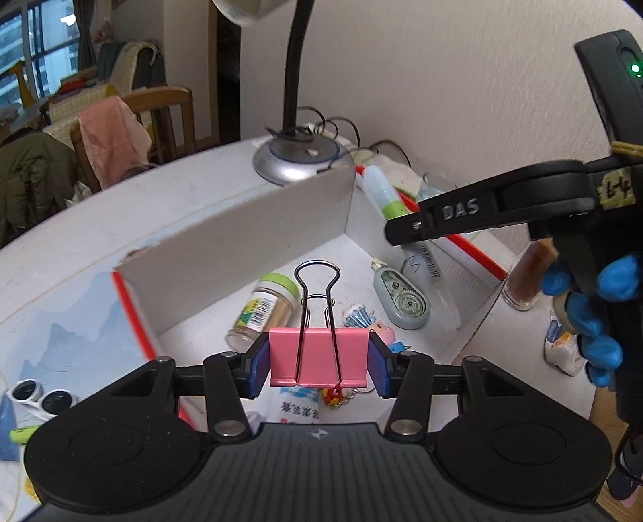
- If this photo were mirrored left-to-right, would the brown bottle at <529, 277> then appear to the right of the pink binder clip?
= no
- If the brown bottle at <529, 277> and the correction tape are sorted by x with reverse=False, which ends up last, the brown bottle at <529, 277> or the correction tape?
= the brown bottle
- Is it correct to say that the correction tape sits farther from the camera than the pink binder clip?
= yes
